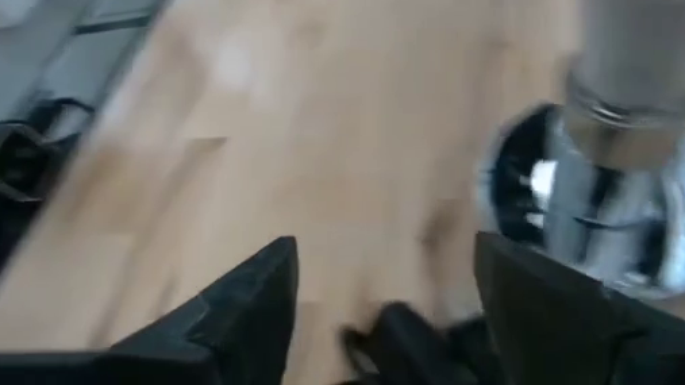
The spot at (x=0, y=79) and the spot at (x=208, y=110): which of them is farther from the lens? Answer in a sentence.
From the camera's viewpoint, the farther of the spot at (x=0, y=79) and the spot at (x=208, y=110) is the spot at (x=0, y=79).
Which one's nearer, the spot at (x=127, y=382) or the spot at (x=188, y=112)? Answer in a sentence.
Between the spot at (x=127, y=382) and the spot at (x=188, y=112), the one more in the foreground is the spot at (x=127, y=382).
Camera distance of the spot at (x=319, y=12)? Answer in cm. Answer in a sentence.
Looking through the camera, the spot at (x=319, y=12) is about 32.5 centimeters away.
